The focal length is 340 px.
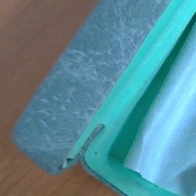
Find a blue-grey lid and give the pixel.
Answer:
[121, 34]

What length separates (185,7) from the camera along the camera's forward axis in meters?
0.14

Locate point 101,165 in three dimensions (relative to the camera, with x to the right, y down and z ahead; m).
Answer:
(0.002, 0.032, 0.160)

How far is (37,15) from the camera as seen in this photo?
19.5cm

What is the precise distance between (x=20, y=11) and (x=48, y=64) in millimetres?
35

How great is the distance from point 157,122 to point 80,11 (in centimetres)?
7.9

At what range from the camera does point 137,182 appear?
0.16 metres

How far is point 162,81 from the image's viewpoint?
163 mm

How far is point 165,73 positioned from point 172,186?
5.5 cm

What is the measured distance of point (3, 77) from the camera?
19.1cm

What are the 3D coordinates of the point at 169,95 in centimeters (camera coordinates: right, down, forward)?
(3.2, -0.1, 15.2)

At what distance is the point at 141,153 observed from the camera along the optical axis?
5.90 inches

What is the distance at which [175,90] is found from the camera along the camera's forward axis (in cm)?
15.2

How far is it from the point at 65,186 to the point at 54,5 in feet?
0.32

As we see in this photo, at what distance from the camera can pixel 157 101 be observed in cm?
15.3
